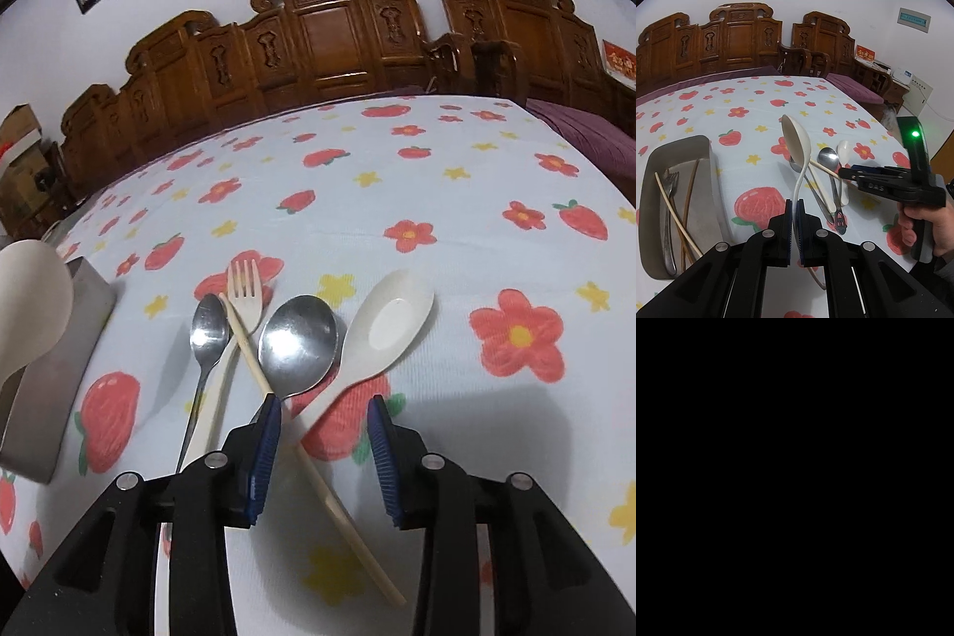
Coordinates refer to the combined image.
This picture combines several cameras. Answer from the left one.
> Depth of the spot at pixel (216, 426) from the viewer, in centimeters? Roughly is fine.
I'd say 14 cm.
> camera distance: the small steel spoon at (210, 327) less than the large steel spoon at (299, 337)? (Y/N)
N
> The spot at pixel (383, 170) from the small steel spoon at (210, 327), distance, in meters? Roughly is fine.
Roughly 0.21 m in a straight line.
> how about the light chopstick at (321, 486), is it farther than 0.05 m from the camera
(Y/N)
Y
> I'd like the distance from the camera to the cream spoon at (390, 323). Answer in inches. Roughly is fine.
Around 6 in.
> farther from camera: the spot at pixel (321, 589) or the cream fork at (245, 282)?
The cream fork at (245, 282) is deeper.
